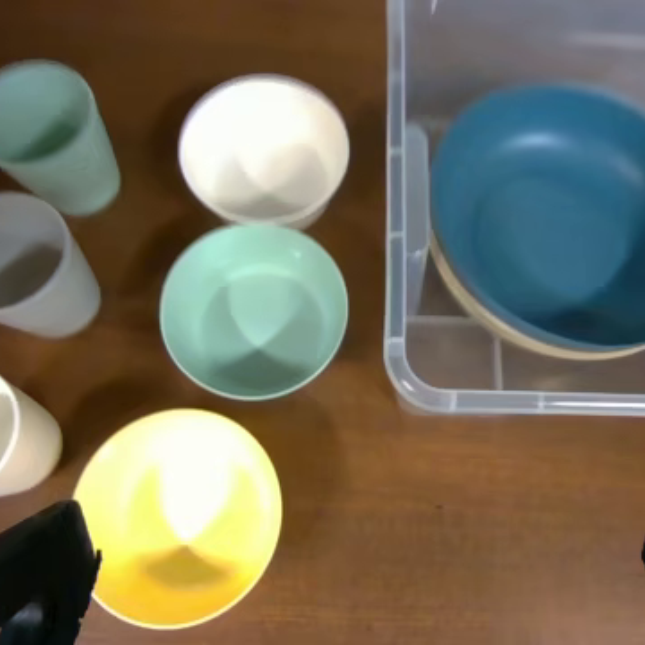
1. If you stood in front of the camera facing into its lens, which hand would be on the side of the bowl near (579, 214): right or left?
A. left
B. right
A
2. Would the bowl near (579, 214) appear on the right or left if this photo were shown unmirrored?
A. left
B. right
B
